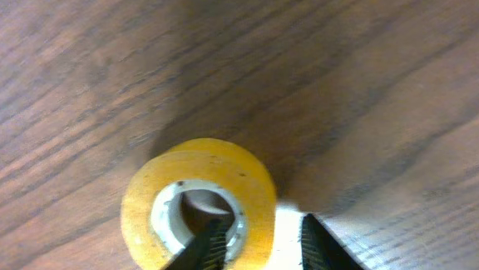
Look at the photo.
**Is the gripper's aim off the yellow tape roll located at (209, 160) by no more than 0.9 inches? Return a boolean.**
False

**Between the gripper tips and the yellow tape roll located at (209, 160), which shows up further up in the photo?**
The yellow tape roll located at (209, 160)

